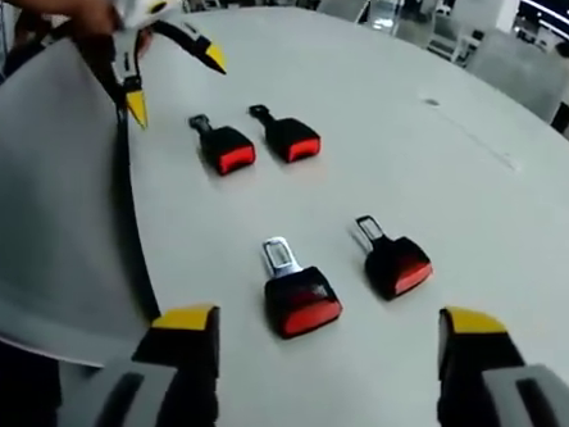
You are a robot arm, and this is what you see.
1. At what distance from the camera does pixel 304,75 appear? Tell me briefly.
Somewhere near 0.546 m.
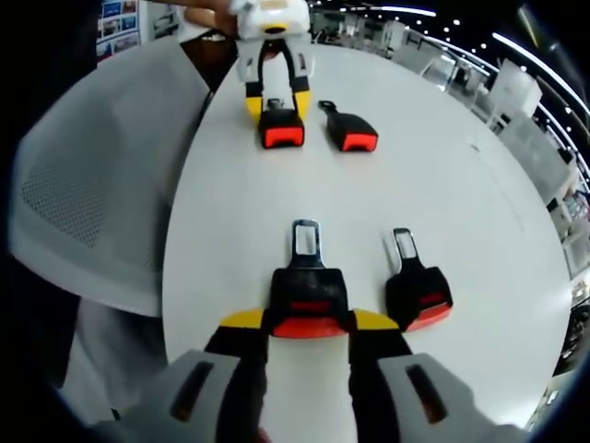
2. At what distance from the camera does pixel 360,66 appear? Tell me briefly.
Somewhere near 0.588 m.
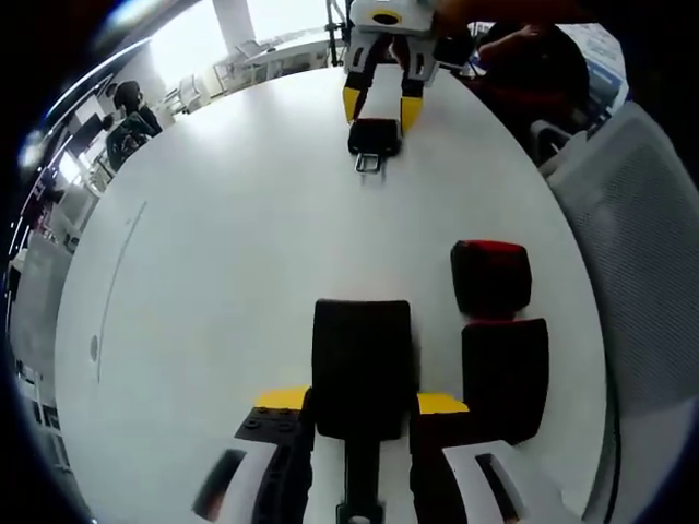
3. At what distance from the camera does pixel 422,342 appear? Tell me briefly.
Somewhere near 0.139 m.
